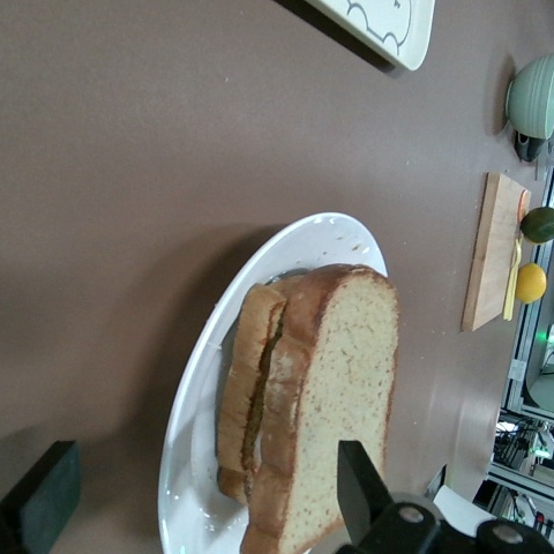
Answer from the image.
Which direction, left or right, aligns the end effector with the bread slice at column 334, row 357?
Right.
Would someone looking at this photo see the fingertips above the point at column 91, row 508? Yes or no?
Yes.
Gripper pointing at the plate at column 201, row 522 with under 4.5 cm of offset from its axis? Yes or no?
No.
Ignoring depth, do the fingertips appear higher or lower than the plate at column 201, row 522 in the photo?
The fingertips are higher in the photo.
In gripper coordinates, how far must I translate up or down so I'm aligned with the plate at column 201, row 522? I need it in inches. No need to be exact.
It's 3 in down.
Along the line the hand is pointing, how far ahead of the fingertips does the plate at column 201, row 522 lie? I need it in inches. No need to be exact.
Close to 2 in.
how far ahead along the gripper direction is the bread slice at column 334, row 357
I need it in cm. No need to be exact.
4 cm forward.
